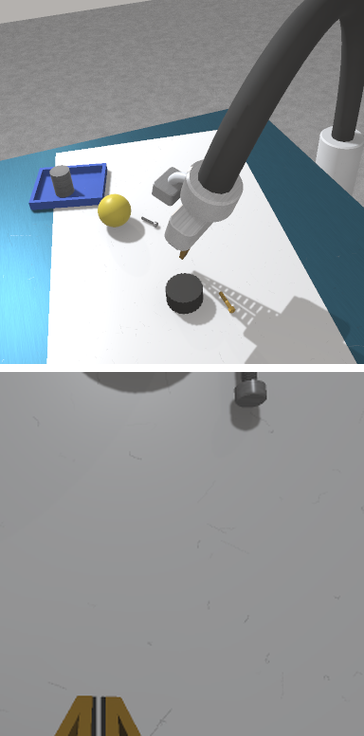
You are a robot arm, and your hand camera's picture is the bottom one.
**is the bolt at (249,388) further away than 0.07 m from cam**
Yes

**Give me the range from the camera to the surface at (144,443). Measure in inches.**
6.2

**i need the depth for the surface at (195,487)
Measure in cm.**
15.8

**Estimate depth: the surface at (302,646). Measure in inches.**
6.1

